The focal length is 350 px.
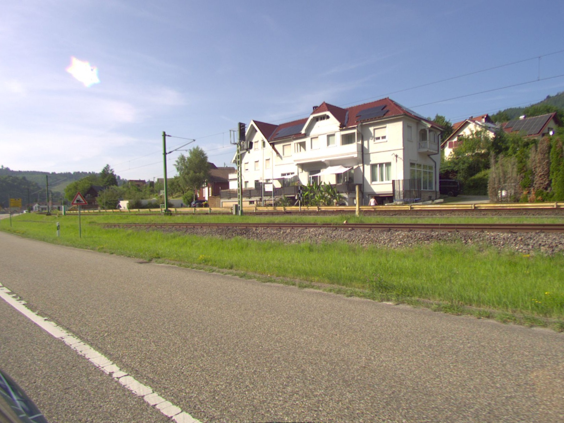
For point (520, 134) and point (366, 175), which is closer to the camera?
point (366, 175)

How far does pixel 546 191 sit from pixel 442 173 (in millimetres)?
27969

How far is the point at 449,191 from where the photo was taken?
4151 centimetres

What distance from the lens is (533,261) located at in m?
7.61

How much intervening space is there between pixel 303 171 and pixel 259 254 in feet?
103

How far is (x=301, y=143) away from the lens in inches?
1687

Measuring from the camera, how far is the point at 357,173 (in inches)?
1478

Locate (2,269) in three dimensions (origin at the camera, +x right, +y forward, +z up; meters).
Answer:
(-8.34, 10.61, -1.67)

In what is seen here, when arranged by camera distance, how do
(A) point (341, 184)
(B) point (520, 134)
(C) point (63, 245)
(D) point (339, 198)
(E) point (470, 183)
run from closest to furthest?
(C) point (63, 245) → (D) point (339, 198) → (A) point (341, 184) → (E) point (470, 183) → (B) point (520, 134)

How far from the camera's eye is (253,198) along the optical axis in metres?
44.9

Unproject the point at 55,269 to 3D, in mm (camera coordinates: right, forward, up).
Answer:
(-6657, 10430, -1647)

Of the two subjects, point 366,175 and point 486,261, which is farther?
point 366,175

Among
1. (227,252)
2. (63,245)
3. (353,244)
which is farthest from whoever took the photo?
(63,245)

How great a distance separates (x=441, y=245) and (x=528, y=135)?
199 ft

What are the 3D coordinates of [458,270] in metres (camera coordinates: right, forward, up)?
(3.50, 6.94, -1.13)

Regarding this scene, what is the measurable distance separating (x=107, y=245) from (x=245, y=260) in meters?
9.09

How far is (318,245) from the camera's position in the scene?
11.5 metres

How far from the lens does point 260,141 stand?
48.3 metres

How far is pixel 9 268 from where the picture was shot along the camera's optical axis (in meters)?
10.8

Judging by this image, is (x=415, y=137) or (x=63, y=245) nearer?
(x=63, y=245)

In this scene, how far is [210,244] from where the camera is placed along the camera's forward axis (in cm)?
1470

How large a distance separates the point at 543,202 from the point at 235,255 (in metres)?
20.6

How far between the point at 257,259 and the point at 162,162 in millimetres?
25512
